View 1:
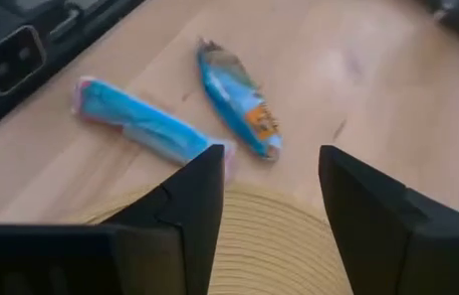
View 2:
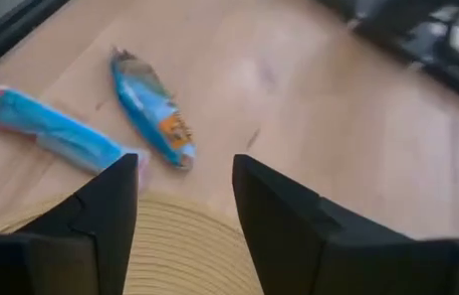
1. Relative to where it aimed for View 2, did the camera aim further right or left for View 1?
left
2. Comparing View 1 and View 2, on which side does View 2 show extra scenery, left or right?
right
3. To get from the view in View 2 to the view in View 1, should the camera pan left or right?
left
